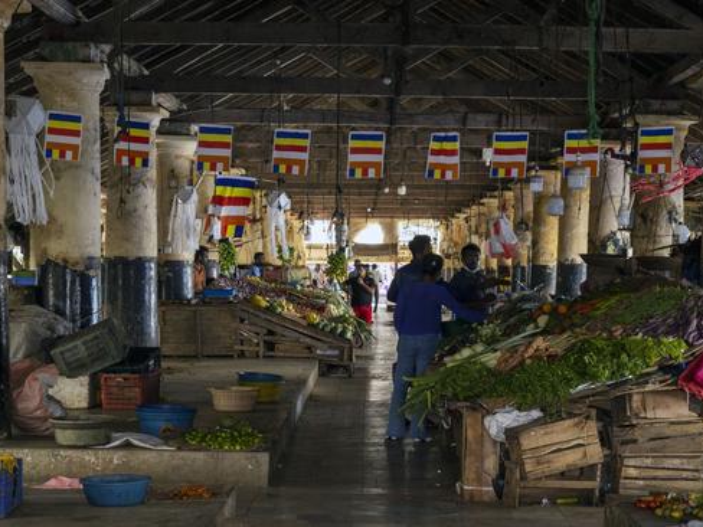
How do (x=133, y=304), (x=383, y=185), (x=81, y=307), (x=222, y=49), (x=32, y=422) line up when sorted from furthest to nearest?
1. (x=383, y=185)
2. (x=222, y=49)
3. (x=133, y=304)
4. (x=81, y=307)
5. (x=32, y=422)

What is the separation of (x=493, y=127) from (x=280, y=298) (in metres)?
5.62

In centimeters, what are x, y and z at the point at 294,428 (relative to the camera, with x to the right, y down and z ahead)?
(-57, 165, 1123)

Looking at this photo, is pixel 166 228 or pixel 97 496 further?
pixel 166 228

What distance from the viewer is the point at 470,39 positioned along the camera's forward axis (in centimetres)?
1354

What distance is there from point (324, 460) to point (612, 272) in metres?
4.26

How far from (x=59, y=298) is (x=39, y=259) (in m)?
0.95

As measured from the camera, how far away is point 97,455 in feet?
26.7

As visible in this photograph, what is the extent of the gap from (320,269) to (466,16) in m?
30.2

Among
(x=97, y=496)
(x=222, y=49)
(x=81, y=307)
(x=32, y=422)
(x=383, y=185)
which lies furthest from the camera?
(x=383, y=185)

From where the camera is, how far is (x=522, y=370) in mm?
7729

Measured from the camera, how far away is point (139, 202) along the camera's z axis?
16.1 metres

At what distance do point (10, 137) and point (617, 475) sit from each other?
6.18 meters

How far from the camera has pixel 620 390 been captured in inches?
299

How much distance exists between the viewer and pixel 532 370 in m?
7.66

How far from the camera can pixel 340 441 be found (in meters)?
10.6

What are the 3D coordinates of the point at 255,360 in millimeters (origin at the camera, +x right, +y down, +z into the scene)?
(-1402, 1424, 16405)

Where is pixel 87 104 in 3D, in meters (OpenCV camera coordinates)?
(-3.08, -1.85, 13.09)

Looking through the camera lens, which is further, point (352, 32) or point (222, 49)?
point (222, 49)

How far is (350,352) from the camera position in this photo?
1675cm

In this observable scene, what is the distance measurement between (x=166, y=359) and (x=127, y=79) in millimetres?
4131

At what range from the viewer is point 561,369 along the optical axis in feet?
24.9

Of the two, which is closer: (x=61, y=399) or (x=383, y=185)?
(x=61, y=399)
